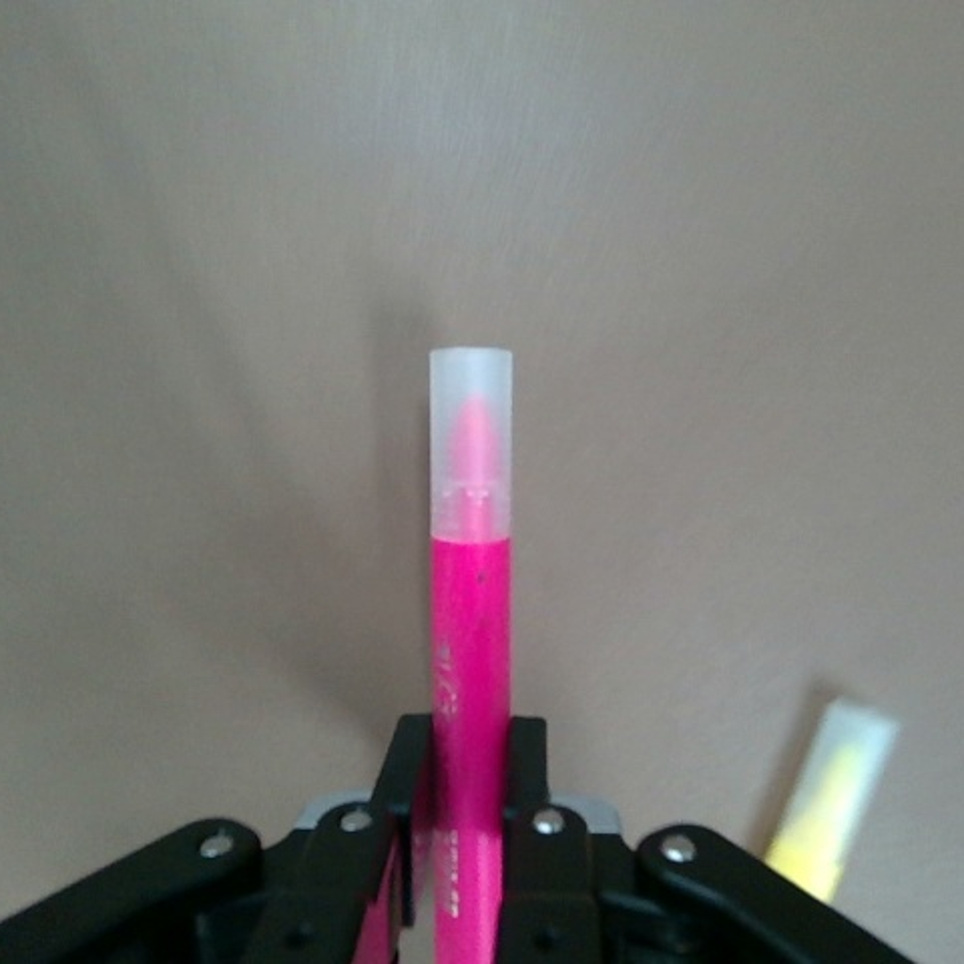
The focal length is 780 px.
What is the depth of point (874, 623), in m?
0.18
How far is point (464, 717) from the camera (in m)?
0.14
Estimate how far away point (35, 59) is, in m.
0.16
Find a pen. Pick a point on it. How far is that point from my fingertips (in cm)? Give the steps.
Where the fingertips would meet: pixel (476, 768), depth: about 16.4 cm
Pen: pixel (464, 663), depth: about 14.3 cm
Forward = object depth - fingertip depth = 14.3 - 16.4 = -2.1 cm
Right of the fingertips: about -0.1 cm
Down from the fingertips: about -2.7 cm
Total distance = sqrt(forward^2 + right^2 + down^2) = sqrt((-2.1)^2 + (-0.1)^2 + (-2.7)^2) = 3.4 cm
